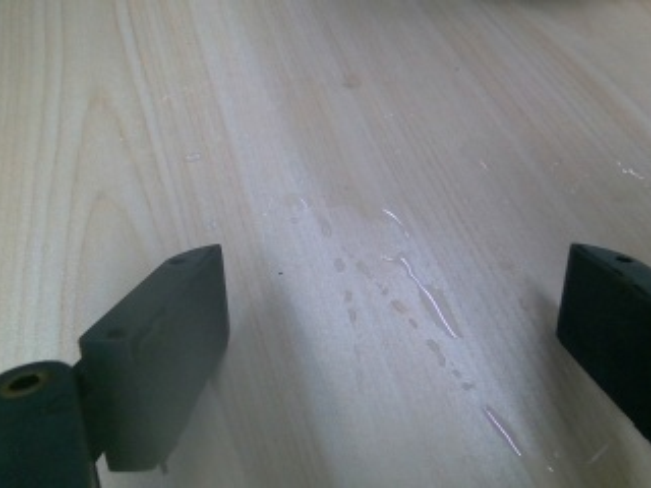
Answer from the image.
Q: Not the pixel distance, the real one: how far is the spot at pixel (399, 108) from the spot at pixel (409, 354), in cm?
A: Straight line: 7.8 centimeters.
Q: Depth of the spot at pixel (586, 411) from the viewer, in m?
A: Estimated at 0.090 meters.
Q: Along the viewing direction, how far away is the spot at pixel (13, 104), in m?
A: About 0.147 meters from the camera.
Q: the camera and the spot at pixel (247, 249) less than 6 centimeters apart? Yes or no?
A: No.
